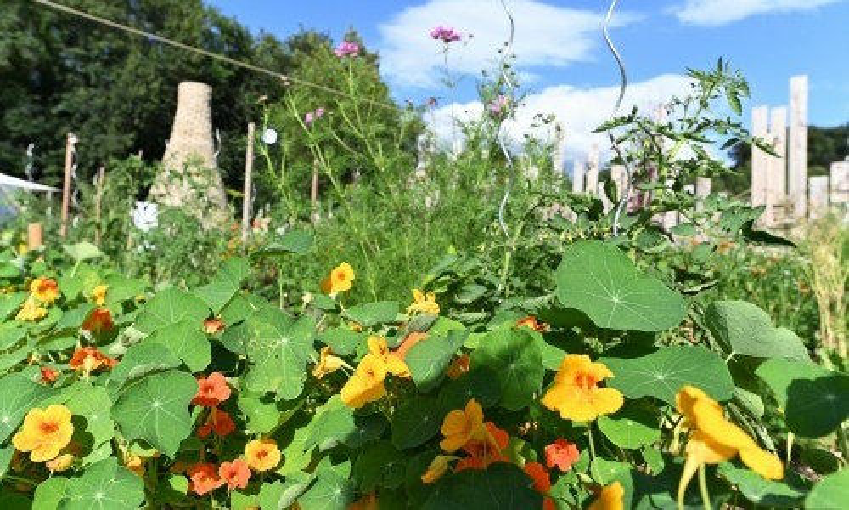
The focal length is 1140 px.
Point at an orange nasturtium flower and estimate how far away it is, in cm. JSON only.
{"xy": [581, 390], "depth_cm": 80.8}
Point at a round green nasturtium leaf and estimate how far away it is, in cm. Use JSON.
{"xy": [615, 289], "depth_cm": 84.1}
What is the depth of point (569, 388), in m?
0.807
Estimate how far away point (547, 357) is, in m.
0.840
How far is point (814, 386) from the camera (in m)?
0.801
